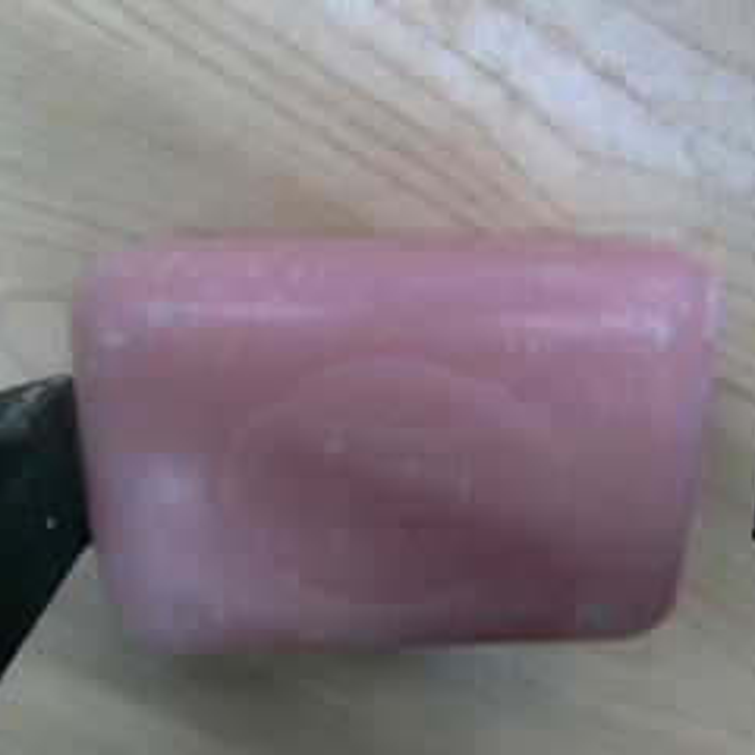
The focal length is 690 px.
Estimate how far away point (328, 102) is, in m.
0.096
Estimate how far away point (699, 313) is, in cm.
6.9
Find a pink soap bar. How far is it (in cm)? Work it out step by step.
Pixel: (397, 441)
Edges: (83, 445), (699, 445)
Apparent size = 699 - 83 = 616 px
Real size ≈ 6.6 cm
Depth = focal length · real size / apparent size = 690 · 6.6 / 616 = 7.4 cm
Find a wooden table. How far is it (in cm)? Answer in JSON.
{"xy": [350, 130], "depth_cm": 9.7}
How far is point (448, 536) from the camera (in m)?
0.074
